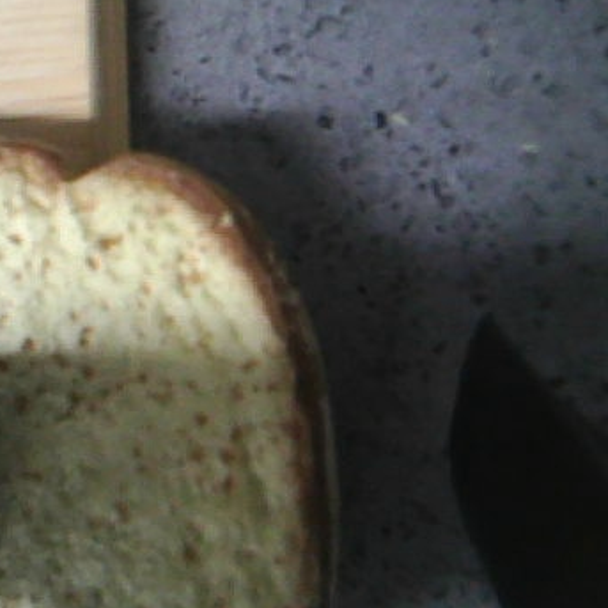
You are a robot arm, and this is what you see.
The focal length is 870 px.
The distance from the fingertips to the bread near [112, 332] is 18 millimetres.
